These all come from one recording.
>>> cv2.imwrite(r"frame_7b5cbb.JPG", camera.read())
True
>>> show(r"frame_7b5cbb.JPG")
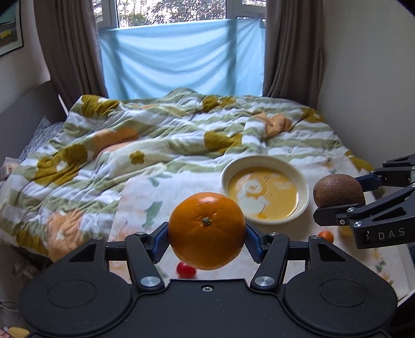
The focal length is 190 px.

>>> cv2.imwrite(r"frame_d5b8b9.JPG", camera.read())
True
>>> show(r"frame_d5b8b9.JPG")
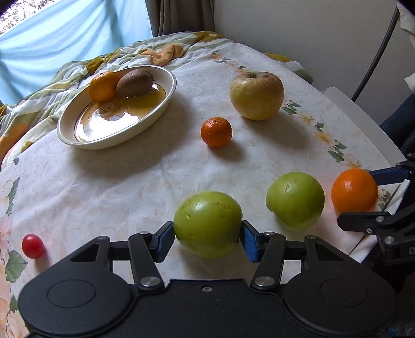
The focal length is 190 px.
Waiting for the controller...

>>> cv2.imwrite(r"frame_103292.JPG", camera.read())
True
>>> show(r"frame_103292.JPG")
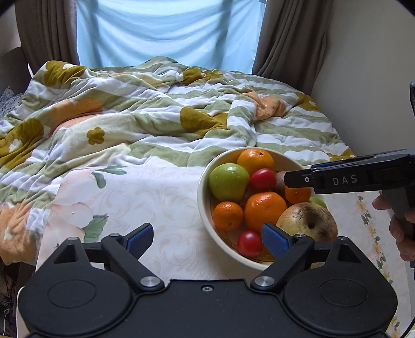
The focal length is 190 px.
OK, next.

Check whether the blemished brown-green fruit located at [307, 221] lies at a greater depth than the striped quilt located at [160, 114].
No

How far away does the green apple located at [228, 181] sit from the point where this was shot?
Approximately 23.4 cm

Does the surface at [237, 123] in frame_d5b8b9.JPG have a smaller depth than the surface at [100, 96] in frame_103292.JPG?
Yes

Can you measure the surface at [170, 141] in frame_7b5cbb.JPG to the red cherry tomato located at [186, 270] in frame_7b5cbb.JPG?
Approximately 62.6 cm

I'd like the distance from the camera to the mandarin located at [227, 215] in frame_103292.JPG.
Approximately 21.8 cm

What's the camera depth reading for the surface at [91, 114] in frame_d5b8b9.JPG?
Approximately 26.3 cm

